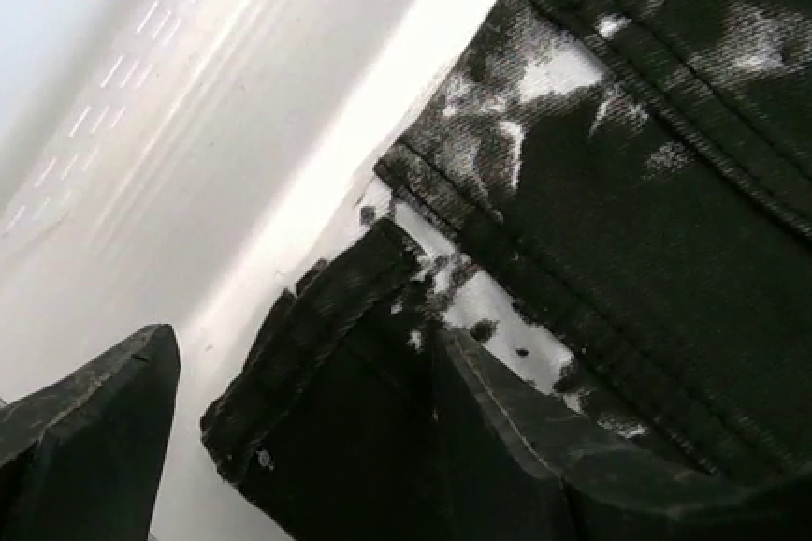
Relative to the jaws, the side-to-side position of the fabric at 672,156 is 0.073 m to the right.
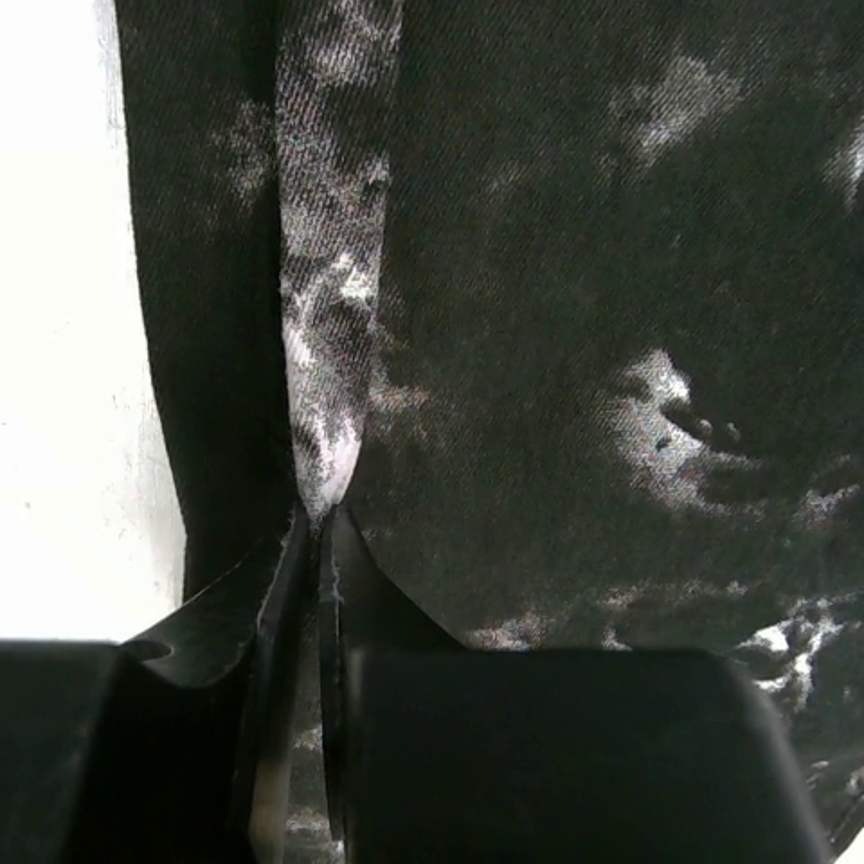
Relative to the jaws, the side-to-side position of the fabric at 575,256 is 0.048 m to the right.
